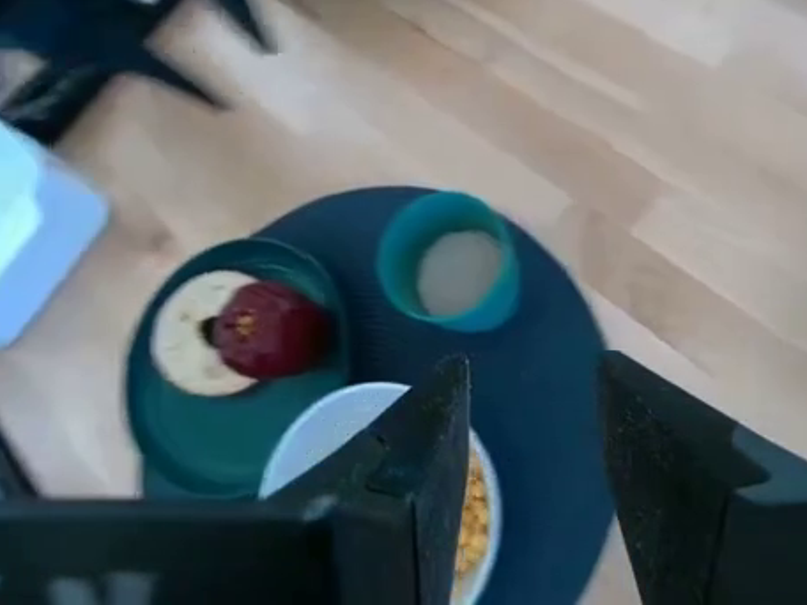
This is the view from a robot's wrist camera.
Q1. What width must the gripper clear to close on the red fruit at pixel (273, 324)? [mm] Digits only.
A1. 77

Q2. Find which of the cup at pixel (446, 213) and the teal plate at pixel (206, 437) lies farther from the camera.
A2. teal plate

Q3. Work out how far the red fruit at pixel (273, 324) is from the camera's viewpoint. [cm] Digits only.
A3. 39.2

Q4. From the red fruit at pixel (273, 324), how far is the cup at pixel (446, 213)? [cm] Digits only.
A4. 14.3

